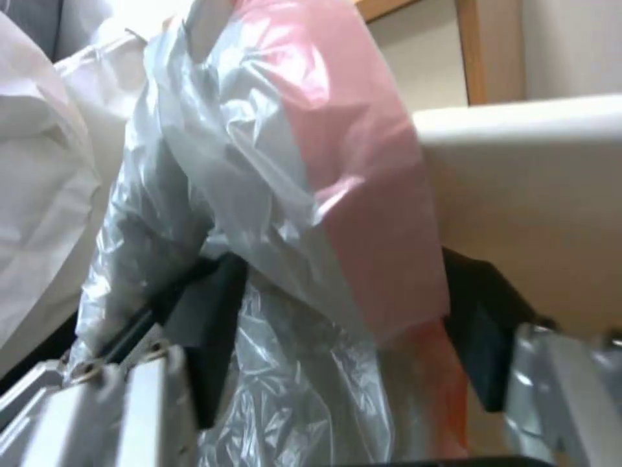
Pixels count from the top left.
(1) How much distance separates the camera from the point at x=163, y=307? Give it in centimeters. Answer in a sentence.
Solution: The z-distance from the camera to the point at x=163, y=307 is 10.9 cm.
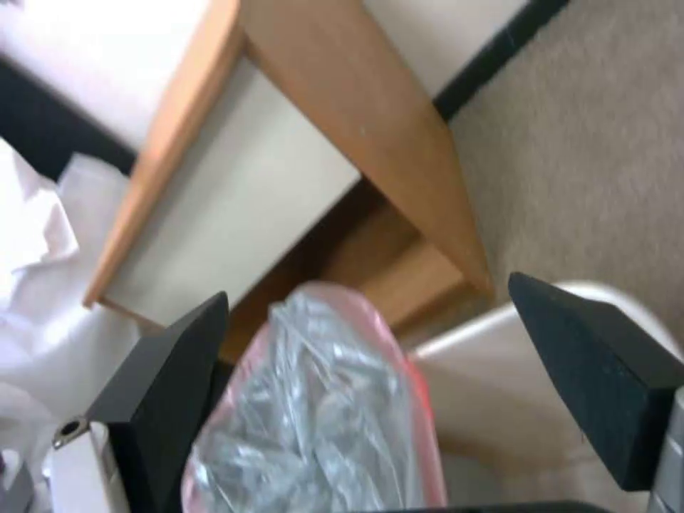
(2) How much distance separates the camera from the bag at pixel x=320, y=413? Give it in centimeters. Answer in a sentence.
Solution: The z-distance from the camera to the bag at pixel x=320, y=413 is 26.4 cm.
